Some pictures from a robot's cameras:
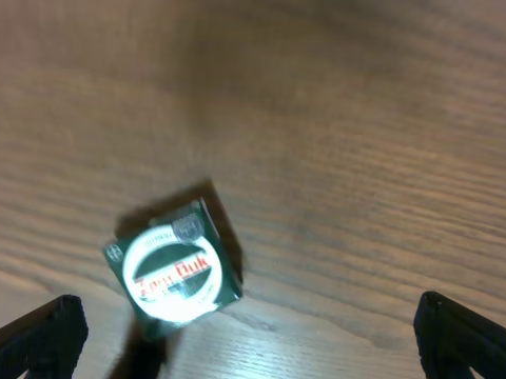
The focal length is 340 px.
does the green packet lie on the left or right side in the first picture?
Left
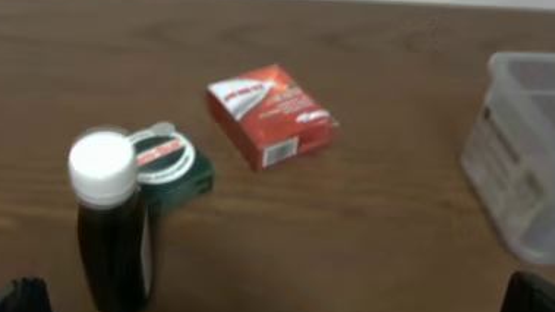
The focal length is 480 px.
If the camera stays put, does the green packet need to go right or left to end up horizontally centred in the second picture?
Right
